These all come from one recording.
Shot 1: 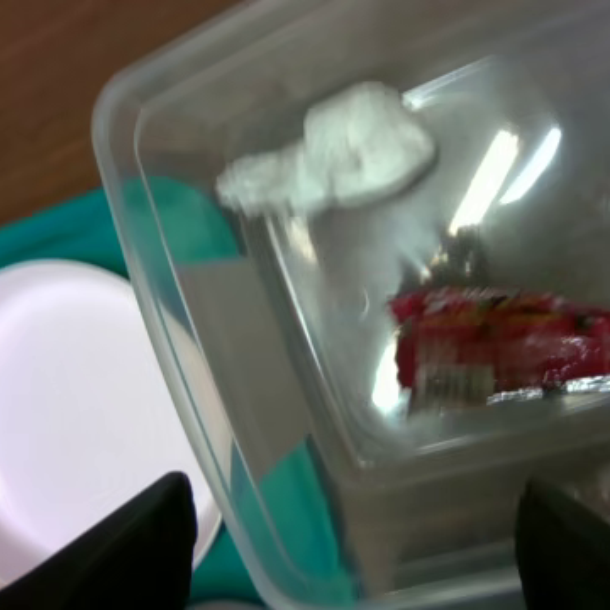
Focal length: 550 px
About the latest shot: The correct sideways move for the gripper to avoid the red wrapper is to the left.
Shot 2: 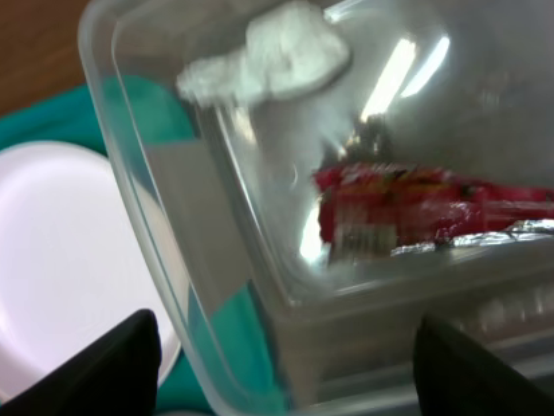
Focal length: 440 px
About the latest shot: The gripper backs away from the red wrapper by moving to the left.
